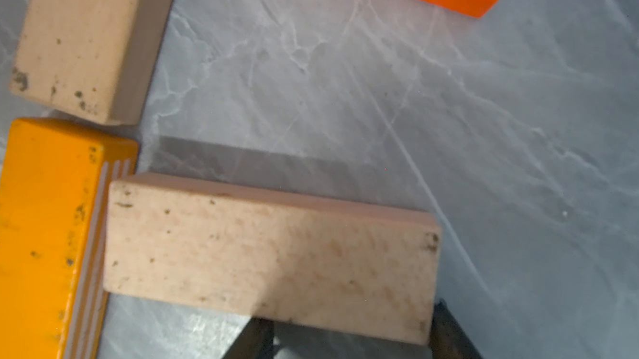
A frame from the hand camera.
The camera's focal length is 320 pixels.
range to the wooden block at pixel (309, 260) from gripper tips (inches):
1
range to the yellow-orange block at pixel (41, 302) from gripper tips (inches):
3
